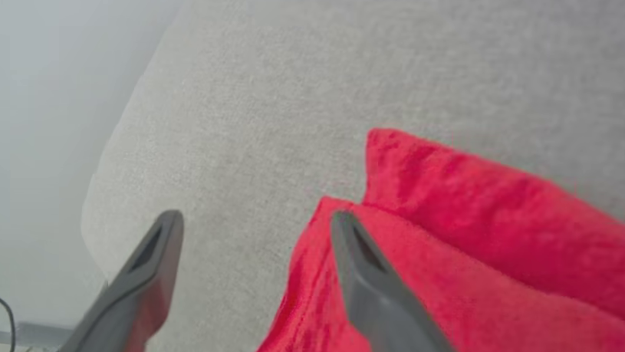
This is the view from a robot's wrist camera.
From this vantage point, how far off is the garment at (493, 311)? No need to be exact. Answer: Maybe 137 mm.
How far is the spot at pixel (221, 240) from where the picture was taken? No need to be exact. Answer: Depth: 278 mm.
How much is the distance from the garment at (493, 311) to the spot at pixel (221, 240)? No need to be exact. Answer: 193 mm
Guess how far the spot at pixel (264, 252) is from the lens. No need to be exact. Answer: Looks like 247 mm.
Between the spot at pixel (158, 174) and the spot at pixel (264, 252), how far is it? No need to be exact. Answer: Best guess: 188 mm.
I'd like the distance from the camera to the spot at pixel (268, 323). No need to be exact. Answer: It's 228 mm away.
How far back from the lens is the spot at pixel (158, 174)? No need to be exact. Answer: I'd say 374 mm.
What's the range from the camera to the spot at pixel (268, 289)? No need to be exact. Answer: 235 mm, roughly.
